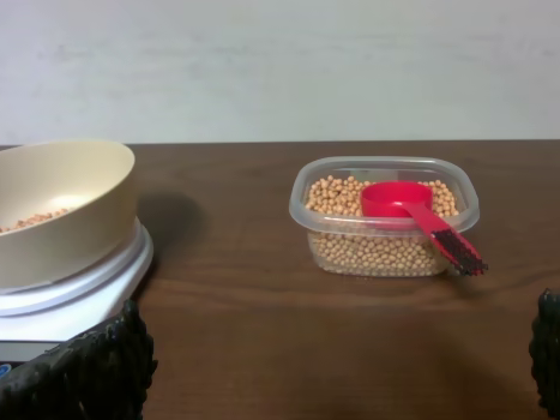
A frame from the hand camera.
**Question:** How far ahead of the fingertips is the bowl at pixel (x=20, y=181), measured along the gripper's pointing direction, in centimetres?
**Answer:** 26.5 centimetres more.

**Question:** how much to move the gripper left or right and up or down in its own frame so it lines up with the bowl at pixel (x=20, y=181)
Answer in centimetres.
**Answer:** The in-plane displacement from the gripper axis to the bowl at pixel (x=20, y=181) amounts to 29.7 centimetres to the left and 6.3 centimetres down.

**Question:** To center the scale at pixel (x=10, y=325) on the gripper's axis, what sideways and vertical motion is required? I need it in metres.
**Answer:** Shift 0.241 metres to the left and 0.131 metres down.

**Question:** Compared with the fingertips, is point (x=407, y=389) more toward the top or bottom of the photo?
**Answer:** Point (x=407, y=389) is closer to the bottom edge than the fingertips.

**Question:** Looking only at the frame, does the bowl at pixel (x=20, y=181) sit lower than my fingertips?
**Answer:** No.

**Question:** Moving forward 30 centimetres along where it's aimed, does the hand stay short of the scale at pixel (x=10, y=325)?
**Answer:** No.

